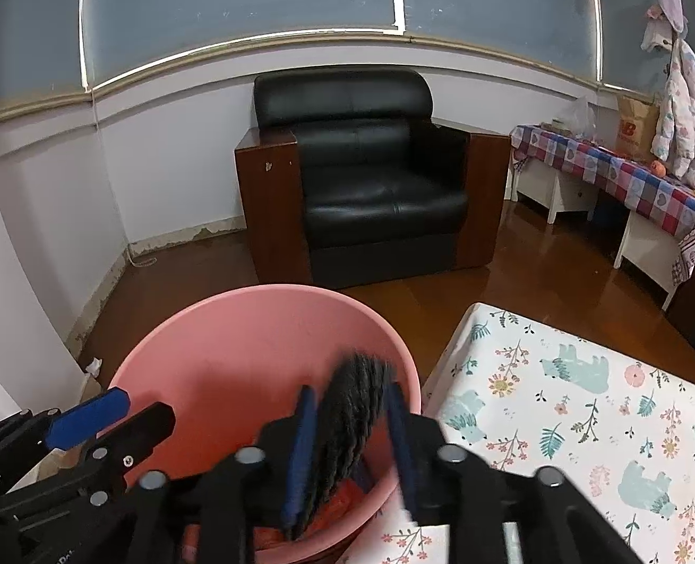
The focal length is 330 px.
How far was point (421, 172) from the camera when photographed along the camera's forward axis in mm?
1198

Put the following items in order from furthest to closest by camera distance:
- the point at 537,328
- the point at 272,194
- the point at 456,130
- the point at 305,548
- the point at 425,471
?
1. the point at 456,130
2. the point at 272,194
3. the point at 537,328
4. the point at 305,548
5. the point at 425,471

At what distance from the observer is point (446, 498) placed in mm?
63

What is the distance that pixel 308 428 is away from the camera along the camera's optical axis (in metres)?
0.092

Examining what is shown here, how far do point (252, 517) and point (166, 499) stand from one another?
23 mm

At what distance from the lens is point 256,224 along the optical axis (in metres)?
0.950

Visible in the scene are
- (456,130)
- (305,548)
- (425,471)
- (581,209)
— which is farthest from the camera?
(581,209)

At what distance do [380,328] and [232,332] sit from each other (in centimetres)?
14.3

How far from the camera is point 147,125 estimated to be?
1.255 metres

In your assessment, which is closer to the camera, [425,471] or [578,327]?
[425,471]

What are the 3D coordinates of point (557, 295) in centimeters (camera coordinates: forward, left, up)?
(108.7, -81.5, -3.6)

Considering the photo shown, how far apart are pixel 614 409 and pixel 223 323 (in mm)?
344

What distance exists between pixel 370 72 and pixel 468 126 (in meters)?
0.543

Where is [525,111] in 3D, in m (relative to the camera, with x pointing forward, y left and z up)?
(1.611, -1.087, 1.090)

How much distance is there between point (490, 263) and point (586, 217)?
112.9 centimetres

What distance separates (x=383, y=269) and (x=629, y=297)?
112.0 centimetres

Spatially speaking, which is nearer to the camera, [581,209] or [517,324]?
[517,324]

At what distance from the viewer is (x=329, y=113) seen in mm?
1269

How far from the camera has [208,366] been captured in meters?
0.282

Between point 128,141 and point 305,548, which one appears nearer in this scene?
point 305,548

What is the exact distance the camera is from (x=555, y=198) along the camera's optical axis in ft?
5.140

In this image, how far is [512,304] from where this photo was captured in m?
1.057

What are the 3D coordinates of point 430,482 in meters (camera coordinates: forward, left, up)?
(0.068, -0.021, -0.049)
